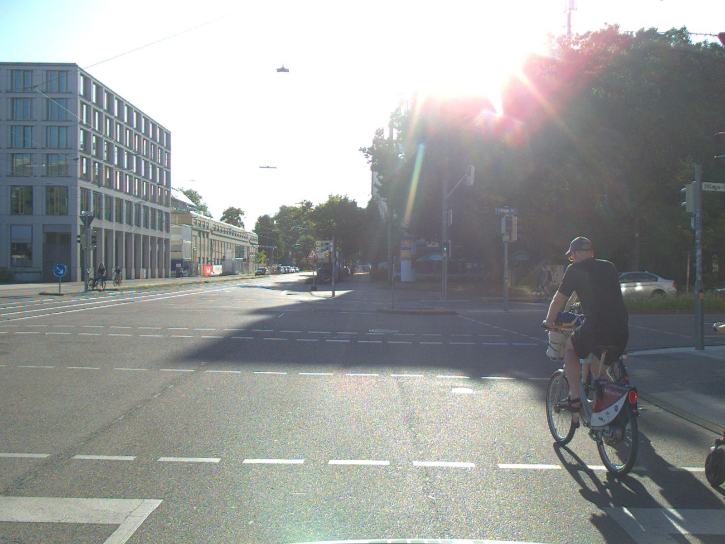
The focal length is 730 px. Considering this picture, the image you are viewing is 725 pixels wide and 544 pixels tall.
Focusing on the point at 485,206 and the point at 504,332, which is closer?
the point at 504,332

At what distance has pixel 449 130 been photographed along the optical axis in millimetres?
45007

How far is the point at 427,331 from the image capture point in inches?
735

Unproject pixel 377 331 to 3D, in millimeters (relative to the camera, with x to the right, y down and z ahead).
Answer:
(388, 1424, 18414)

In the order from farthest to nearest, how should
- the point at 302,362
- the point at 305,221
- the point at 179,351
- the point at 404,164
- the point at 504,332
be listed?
1. the point at 305,221
2. the point at 404,164
3. the point at 504,332
4. the point at 179,351
5. the point at 302,362

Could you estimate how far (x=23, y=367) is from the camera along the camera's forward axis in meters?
11.1

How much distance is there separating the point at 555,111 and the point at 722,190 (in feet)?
103

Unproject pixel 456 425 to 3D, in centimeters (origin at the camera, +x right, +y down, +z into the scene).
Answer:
(97, 149, 748)

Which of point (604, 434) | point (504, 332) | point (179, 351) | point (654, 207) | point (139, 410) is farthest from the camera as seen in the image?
point (654, 207)

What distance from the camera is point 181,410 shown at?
8078mm

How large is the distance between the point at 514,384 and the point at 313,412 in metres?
3.60

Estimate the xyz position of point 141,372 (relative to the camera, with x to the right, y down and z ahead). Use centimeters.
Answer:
(-323, 140, 1084)

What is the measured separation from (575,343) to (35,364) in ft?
28.2

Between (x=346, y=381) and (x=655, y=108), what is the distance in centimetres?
3670

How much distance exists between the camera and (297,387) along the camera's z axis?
9722 mm

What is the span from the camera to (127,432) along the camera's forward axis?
23.0 ft

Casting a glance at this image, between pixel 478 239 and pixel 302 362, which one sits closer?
pixel 302 362

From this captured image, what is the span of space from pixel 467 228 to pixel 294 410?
122 feet

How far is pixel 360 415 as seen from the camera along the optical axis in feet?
26.5

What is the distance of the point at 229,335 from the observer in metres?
16.8

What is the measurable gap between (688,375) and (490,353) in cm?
415

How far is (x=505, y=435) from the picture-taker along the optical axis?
7.15 meters

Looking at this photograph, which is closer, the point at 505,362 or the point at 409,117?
the point at 505,362
